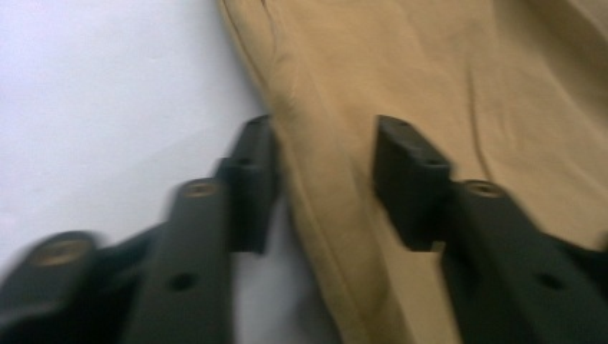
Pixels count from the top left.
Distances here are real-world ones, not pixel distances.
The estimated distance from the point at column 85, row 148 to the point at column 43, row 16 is 5.3 cm.
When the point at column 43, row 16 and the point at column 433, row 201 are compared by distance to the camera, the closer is the point at column 433, row 201.
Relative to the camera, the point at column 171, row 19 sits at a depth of 12.1 cm.
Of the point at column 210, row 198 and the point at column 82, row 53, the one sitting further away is the point at column 82, row 53.
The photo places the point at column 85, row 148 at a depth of 10.0 cm.
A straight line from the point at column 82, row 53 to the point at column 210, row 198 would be 8.4 cm long.
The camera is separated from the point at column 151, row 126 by 10.8 cm.
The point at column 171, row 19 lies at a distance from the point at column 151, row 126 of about 4.6 cm.
